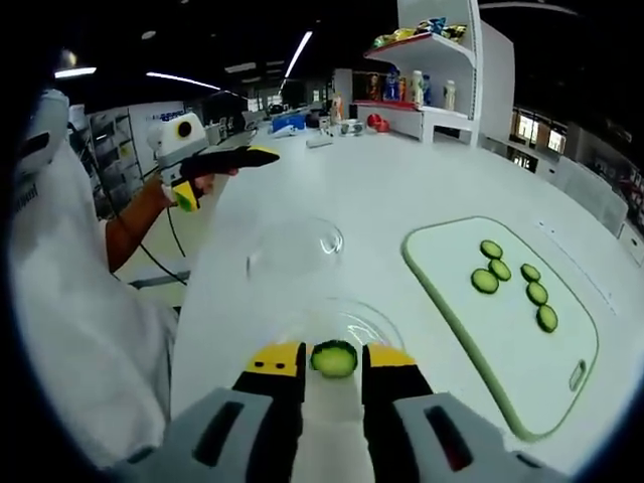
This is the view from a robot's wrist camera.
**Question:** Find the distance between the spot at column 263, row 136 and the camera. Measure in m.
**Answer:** 1.06 metres

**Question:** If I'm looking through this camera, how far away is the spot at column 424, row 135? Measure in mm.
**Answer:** 755 millimetres

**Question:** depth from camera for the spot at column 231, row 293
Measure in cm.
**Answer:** 19 centimetres

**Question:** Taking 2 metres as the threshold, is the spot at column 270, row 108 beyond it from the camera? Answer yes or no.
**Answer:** yes

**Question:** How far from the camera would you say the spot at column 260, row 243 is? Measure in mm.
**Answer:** 254 millimetres

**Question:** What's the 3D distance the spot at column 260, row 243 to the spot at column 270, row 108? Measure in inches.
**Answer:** 255 inches

